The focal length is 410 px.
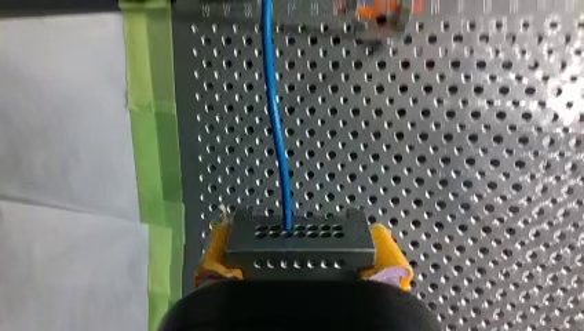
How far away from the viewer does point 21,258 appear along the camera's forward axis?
508 mm

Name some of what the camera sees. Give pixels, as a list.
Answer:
- connector [296, 243]

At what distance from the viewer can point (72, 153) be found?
0.450 m

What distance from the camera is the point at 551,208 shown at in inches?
14.10

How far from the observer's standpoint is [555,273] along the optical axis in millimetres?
370

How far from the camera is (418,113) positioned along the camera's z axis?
363mm

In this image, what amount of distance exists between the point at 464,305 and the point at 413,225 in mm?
90

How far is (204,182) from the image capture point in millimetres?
421

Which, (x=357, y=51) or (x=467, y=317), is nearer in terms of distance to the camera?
(x=357, y=51)

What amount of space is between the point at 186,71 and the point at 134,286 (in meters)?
0.250

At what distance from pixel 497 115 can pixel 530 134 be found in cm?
3.1

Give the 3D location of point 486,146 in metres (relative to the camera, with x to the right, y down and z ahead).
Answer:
(0.166, -0.026, 0.358)

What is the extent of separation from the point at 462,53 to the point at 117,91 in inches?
12.82

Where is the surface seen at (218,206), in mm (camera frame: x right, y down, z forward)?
(-77, 30, 424)

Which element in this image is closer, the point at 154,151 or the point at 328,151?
the point at 328,151

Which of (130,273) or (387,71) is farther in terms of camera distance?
(130,273)

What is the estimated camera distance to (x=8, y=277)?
1.721 feet

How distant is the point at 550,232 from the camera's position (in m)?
0.363
